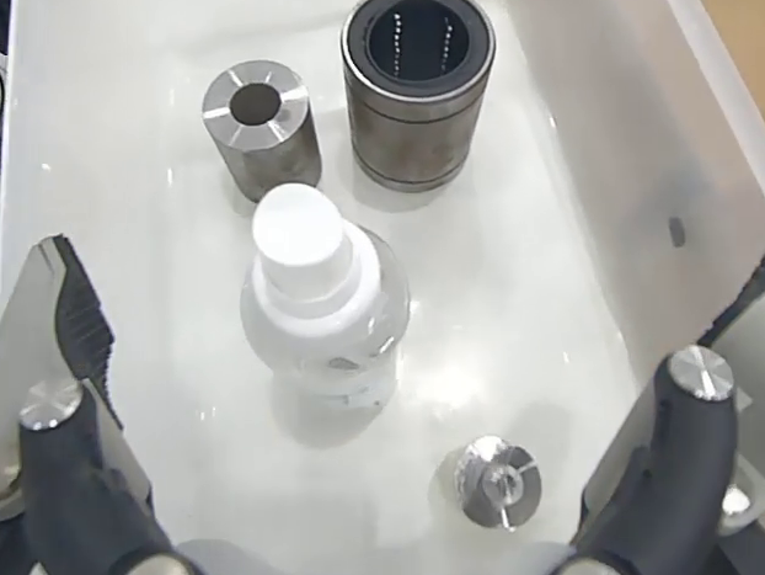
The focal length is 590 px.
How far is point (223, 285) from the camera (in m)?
0.23
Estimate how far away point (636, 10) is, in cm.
18.5
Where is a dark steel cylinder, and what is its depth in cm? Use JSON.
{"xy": [418, 44], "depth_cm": 21.6}
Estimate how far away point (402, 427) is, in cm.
21.2
